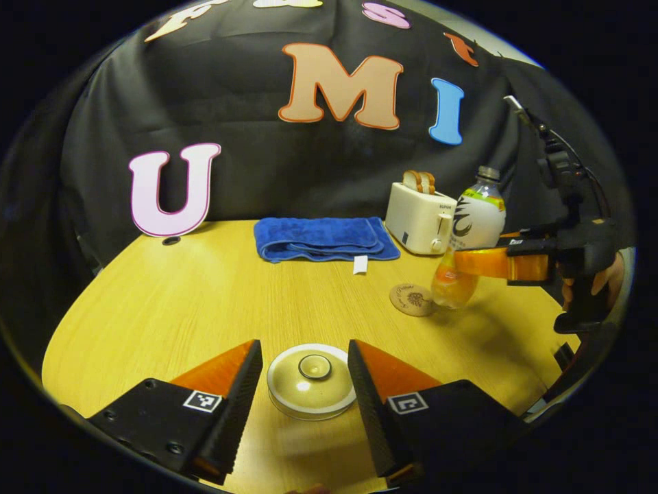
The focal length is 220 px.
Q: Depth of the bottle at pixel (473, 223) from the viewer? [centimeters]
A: 21.7 centimeters
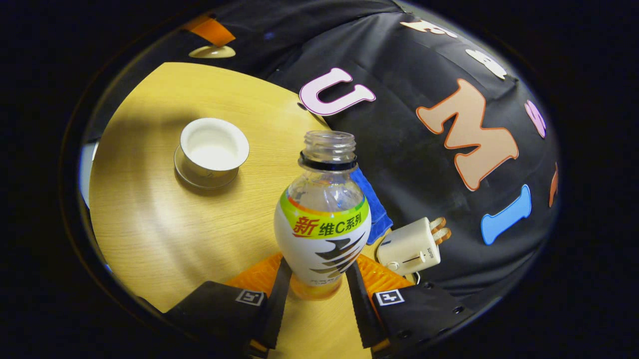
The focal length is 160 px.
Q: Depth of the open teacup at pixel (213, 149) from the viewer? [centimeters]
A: 18.5 centimeters
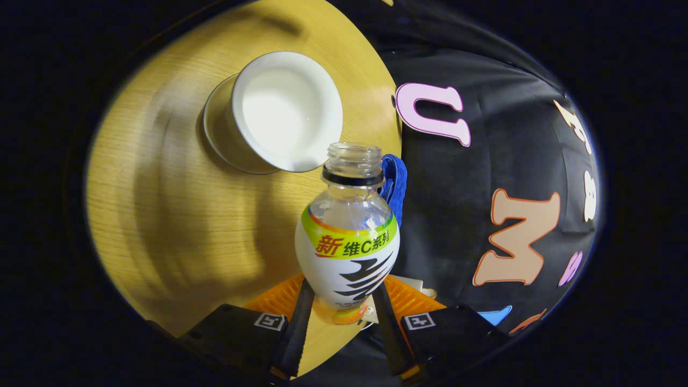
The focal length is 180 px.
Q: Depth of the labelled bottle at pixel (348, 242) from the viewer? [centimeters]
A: 7.5 centimeters
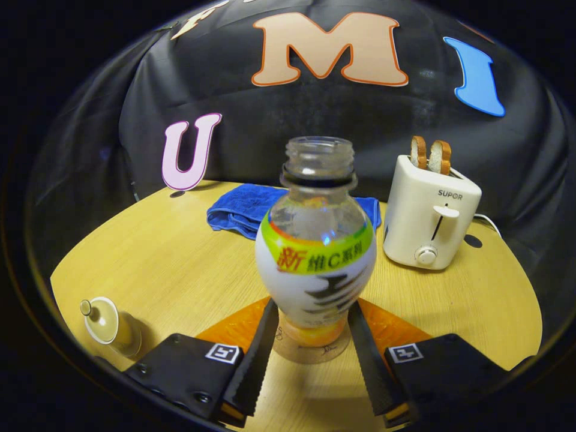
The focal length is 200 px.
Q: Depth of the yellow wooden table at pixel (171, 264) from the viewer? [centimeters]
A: 28.3 centimeters
